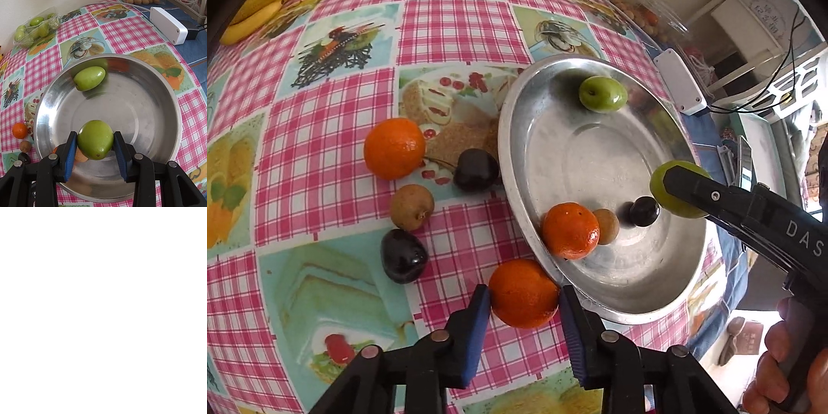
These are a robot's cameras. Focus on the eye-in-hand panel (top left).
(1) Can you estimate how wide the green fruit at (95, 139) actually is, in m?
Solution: 0.03 m.
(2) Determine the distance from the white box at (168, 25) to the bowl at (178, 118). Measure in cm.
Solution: 21 cm.
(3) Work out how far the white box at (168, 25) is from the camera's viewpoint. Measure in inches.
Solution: 7 in.
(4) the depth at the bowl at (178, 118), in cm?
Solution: 13 cm.
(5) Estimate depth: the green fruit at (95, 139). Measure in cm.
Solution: 10 cm.
